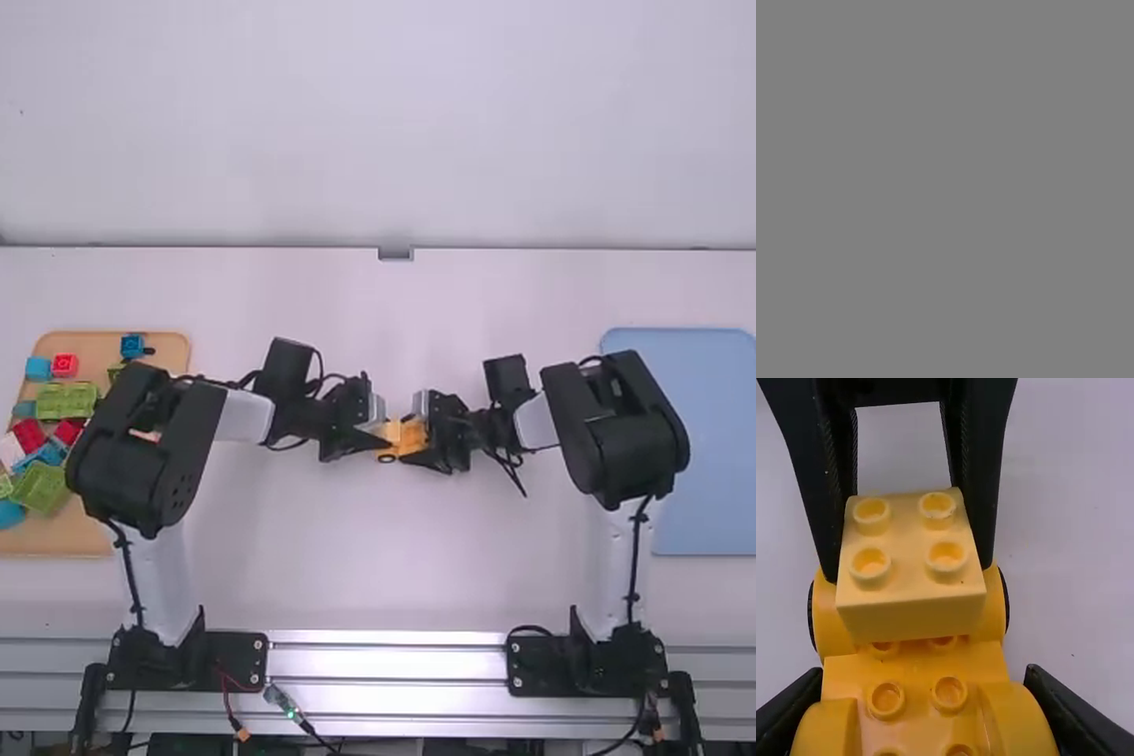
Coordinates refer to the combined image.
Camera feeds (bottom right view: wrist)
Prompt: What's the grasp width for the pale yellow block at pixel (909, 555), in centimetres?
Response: 3.3 centimetres

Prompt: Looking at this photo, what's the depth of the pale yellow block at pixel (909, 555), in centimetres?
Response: 7.4 centimetres

